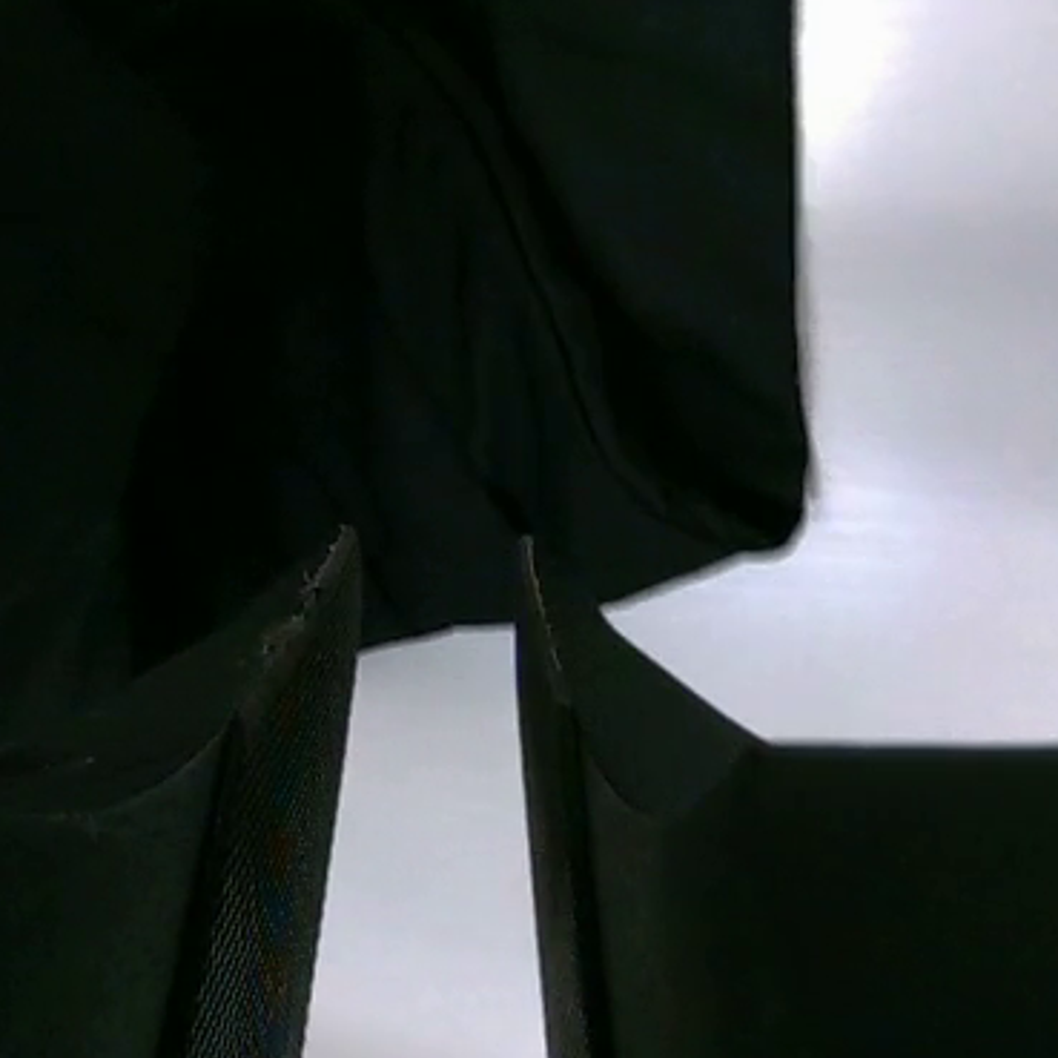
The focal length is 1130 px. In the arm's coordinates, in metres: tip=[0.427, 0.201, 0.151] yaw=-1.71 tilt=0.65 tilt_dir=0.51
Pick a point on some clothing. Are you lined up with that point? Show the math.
Clothing: at (256, 193)
Where the gripper would land, going straight down: (679, 327)
Error right in the image ≈ -0.107 m
Error up in the image ≈ 0.022 m
Image right, in the arm's axes = (cos(yaw), sin(yaw)) = (cos(-1.71), sin(-1.71)) = (-0.139, -0.990)
Image up, in the arm's axes = (-sin(yaw), cos(yaw)) = (0.990, -0.139)
Move = error right · image right + error up · image up = -0.107 · (-0.139, -0.990) + 0.022 · (0.990, -0.139) = (0.037, 0.103) m
Goal = tip + move = (0.427, 0.201) + (0.037, 0.103) = (0.464, 0.304) m
Length of the move = √(0.037² + 0.103²) = 0.109 m
Lined up (within 0.02 m)? 0.109 ≥ 0.02, so no
